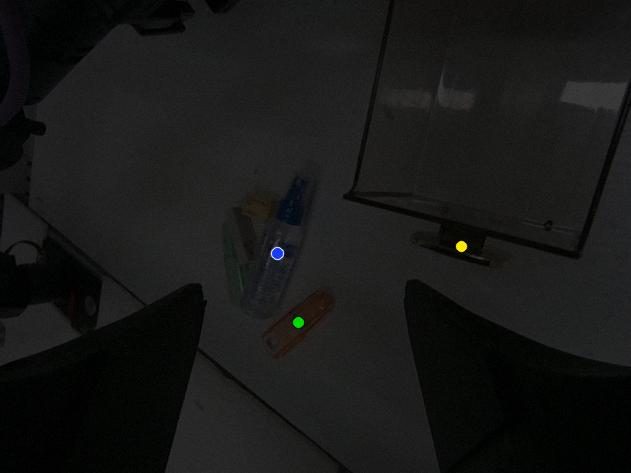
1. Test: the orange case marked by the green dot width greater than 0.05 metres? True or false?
False.
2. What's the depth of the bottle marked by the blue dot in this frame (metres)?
0.327 metres.
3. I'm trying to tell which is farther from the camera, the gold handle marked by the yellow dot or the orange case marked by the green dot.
The orange case.
